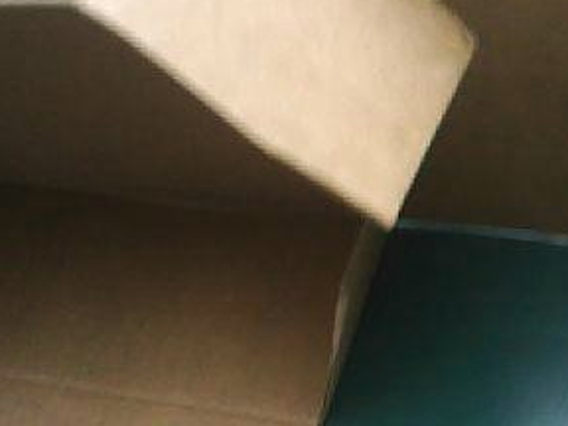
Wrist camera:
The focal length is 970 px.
Q: Camera-to-spot at pixel <204, 251> range?
A: 17.0 inches
Q: Camera-to-spot at pixel <283, 403> range?
A: 15.0 inches
Q: Camera-to-spot at pixel <492, 415> range?
A: 14.0 inches
Q: Camera-to-spot at pixel <91, 286> range?
A: 17.2 inches
Q: Camera-to-spot at pixel <32, 198> range?
A: 18.7 inches
